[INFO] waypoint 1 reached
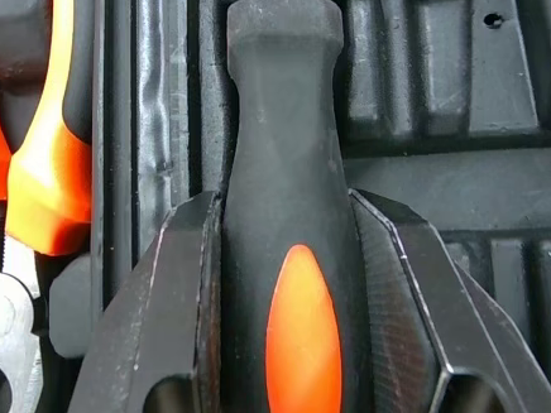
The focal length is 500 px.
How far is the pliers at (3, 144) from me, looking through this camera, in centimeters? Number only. 11.7
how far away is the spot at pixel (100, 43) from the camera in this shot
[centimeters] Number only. 10.2
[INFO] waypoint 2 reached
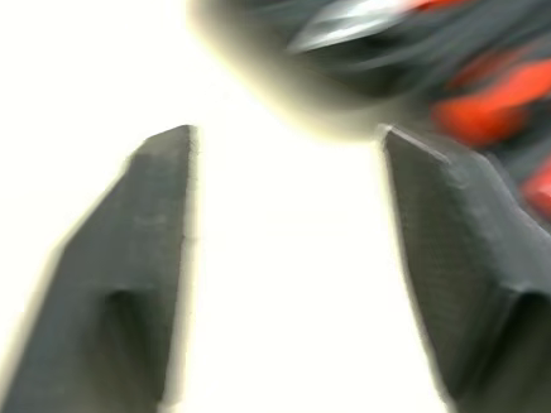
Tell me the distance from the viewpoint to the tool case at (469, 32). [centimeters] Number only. 22.7
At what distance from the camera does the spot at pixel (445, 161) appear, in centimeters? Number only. 7.3
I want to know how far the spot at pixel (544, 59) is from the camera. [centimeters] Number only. 21.2
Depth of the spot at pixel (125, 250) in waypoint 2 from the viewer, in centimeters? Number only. 6.4
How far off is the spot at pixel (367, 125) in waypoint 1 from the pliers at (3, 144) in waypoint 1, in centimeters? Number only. 8.6
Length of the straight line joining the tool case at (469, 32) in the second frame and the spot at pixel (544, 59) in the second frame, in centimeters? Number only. 3.5
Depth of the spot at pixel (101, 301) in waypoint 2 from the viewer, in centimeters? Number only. 6.1
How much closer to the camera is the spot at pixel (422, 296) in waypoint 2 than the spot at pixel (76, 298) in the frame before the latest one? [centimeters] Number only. 2.7
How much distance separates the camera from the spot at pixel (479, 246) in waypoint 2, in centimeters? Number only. 6.4
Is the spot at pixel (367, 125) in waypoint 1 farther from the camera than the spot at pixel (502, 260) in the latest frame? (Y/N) Y
